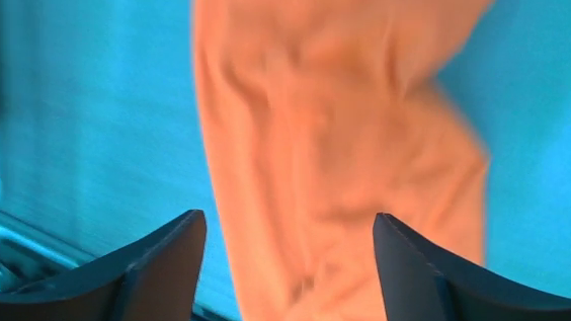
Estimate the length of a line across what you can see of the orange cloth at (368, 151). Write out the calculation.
Real size ≈ 19.1 cm
Edges: (207, 151), (483, 151)
Apparent size = 483 − 207 = 276 px
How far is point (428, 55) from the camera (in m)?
0.224
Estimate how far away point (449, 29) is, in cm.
21.7
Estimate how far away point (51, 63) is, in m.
0.350
